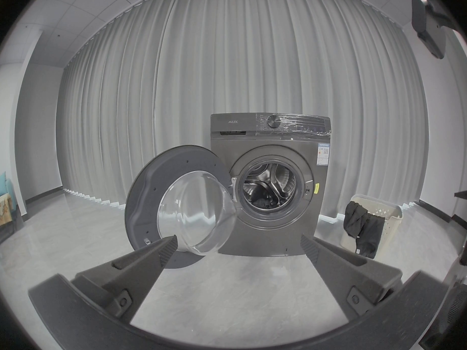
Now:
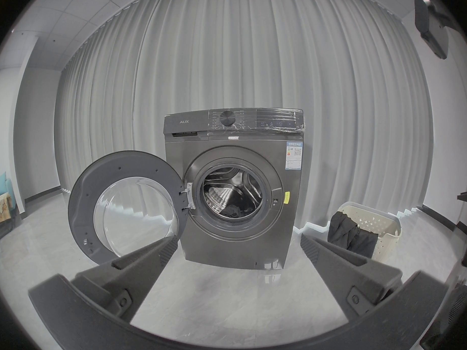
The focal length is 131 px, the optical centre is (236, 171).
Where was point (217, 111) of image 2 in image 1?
[263, 115]
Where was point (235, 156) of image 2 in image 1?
[277, 154]
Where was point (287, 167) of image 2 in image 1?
[318, 163]
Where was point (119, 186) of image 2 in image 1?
[186, 179]
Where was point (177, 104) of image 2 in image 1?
[204, 103]
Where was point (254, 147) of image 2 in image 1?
[293, 147]
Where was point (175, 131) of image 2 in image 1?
[223, 130]
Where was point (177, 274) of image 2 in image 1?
[213, 267]
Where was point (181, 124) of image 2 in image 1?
[230, 124]
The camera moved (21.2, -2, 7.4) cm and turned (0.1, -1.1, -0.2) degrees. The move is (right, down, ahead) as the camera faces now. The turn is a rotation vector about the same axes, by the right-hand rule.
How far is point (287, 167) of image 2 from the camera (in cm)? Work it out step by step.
Match in image 1: (318, 163)
Lens distortion: too large to triangulate
Depth by eye ≈ 50.1 cm
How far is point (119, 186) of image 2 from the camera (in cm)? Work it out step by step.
Match in image 1: (186, 179)
Lens distortion: too large to triangulate
Depth by eye ≈ 32.3 cm
